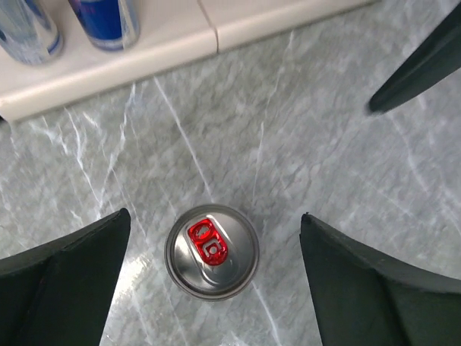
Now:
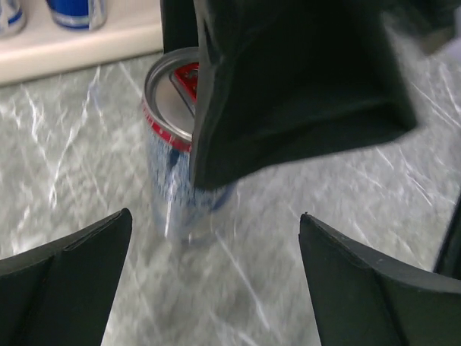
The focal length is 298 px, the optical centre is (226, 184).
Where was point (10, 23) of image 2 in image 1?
[50, 52]
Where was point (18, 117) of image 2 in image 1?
[65, 143]
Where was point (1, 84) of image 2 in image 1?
[48, 110]
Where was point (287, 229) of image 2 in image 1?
hidden
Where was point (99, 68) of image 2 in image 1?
[134, 85]
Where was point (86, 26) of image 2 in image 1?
[121, 48]
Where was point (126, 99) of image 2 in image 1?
[160, 120]
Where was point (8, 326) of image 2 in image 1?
on the gripper
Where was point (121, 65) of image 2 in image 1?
[155, 80]
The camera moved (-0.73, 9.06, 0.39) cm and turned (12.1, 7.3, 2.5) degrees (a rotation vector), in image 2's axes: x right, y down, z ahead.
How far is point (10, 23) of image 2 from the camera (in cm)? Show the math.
In image 1: (50, 52)
Lens distortion: small
Corrected for the turn = (50, 52) rotated by (-12.1, -7.3, -2.5) degrees = (4, 122)
Shift in y = 122 - 23 = 99 px
Pixels from centre = 122 - 184 = -62 px
Depth = (focal length · move down - pixels from centre · move ahead) / shift = (298 · 9.06 - (-62) · 0.39) / 99 = (2699.88 - (-24.18)) / 99 = 2724.06 / 99 = 27.5 cm
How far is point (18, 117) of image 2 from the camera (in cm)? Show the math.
In image 1: (65, 143)
Lens distortion: small
Corrected for the turn = (65, 143) rotated by (-12.1, -7.3, -2.5) degrees = (12, 214)
Shift in y = 214 - 117 = 97 px
Pixels from centre = 214 - 184 = 30 px
Depth = (focal length · move down - pixels from centre · move ahead) / shift = (298 · 9.06 - 30 · 0.39) / 97 = (2699.88 - 11.7) / 97 = 2688.18 / 97 = 27.7 cm
